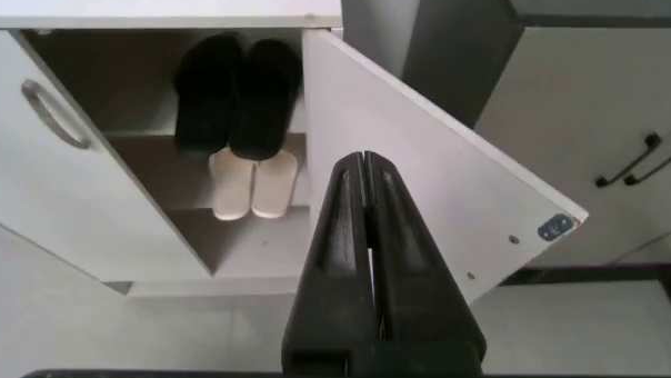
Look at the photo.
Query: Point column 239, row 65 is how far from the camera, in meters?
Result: 0.554 m
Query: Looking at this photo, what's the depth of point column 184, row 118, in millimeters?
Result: 535 mm
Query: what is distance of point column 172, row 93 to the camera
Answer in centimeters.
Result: 55.7 cm
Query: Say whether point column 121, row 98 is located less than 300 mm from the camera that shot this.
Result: No
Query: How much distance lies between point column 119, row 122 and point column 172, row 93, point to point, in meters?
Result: 0.089 m
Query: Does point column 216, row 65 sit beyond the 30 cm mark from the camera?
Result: Yes
